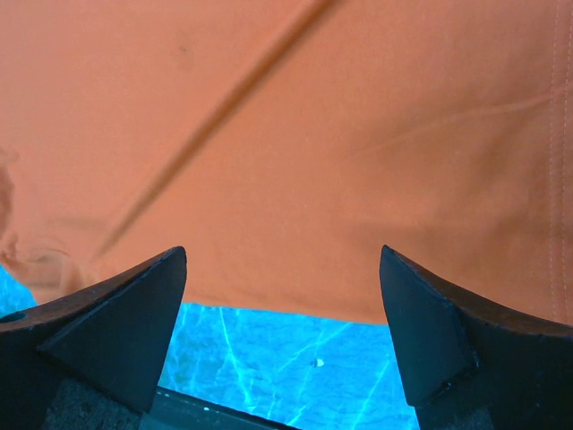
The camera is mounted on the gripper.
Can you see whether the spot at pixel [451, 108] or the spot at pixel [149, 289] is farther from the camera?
the spot at pixel [451, 108]

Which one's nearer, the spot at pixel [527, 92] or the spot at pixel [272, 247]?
the spot at pixel [527, 92]

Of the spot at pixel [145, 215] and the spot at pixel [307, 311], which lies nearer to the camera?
the spot at pixel [307, 311]

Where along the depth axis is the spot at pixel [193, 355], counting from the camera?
about 13.7 inches

